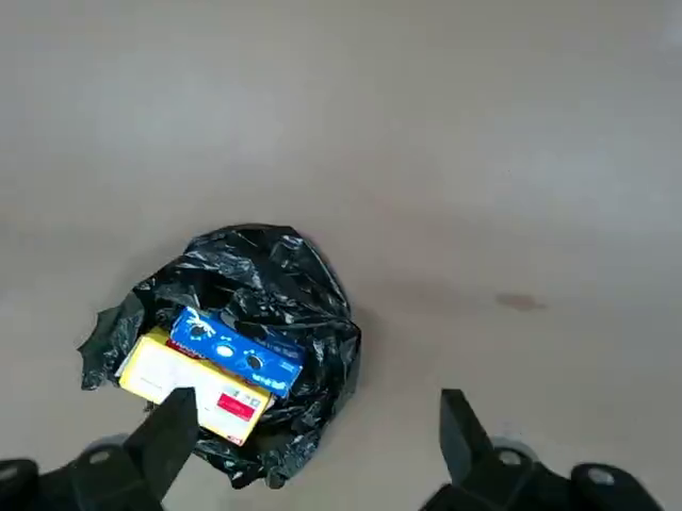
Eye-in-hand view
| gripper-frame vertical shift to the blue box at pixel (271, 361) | 14 cm down |
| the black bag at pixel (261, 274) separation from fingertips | 35 cm |
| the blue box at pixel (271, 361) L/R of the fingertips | Left |
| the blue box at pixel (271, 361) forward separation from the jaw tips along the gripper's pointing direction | 39 cm |
